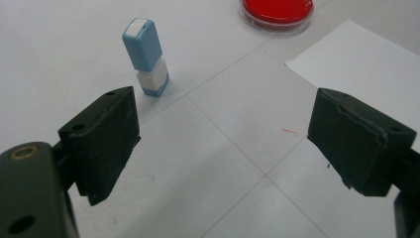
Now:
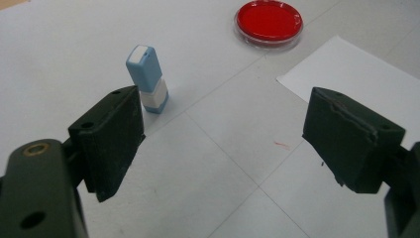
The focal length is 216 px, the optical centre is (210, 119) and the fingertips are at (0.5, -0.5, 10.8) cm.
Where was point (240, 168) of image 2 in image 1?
[245, 155]
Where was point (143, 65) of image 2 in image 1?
[141, 39]
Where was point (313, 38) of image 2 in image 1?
[324, 22]
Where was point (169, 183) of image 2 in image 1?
[168, 171]
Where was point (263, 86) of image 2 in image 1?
[271, 71]
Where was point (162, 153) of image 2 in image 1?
[161, 138]
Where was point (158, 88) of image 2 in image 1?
[158, 69]
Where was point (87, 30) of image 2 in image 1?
[84, 10]
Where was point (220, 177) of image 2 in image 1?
[224, 164]
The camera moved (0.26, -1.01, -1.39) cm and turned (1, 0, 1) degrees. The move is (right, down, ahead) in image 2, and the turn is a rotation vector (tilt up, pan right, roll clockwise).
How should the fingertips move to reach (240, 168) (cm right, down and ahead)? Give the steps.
Match in image 1: (245, 155)
Lens distortion: small
With the camera's turn undone = (245, 155) rotated by (-1, 0, -1) degrees = (246, 158)
Disparity in y = 158 - 168 = -10 px
Pixels from centre = 158 - 119 = 39 px
Depth = (focal length * move down - pixels from centre * move ahead) / disparity = (216 * (-1.01) - 39 * (-1.39)) / (-10) = (-218.16 - (-54.21)) / (-10) = -163.95 / (-10) = 16.4 cm
Right of the camera = (x - centre x) * depth / focal length = (240 - 210) * 16.4 / 216 = 2.3 cm
Down from the camera = (y - centre y) * depth / focal length = (168 - 119) * 16.4 / 216 = 3.7 cm
Offset = (right, down, depth) - fingertips = (2.3, 3.7, 16.4) - (0.5, -0.5, 10.8) = (1.8, 4.2, 5.6) cm
Is that point where the fingertips would close? no
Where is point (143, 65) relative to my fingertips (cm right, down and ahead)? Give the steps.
Match in image 1: (141, 39)
Lens distortion: small
With the camera's turn undone = (141, 39) rotated by (-1, 0, -1) degrees = (140, 44)
Disparity in y = 44 - 65 = -21 px
Pixels from centre = 44 - 119 = -75 px
Depth = (focal length * move down - pixels from centre * move ahead) / disparity = (216 * (-1.01) - (-75) * (-1.39)) / (-21) = (-218.16 - 104.25) / (-21) = -322.41 / (-21) = 15.4 cm
Right of the camera = (x - centre x) * depth / focal length = (143 - 210) * 15.4 / 216 = -4.8 cm
Down from the camera = (y - centre y) * depth / focal length = (65 - 119) * 15.4 / 216 = -3.9 cm
Offset = (right, down, depth) - fingertips = (-4.8, -3.9, 15.4) - (0.5, -0.5, 10.8) = (-5.3, -3.4, 4.6) cm
Is that point where the fingertips would close? no
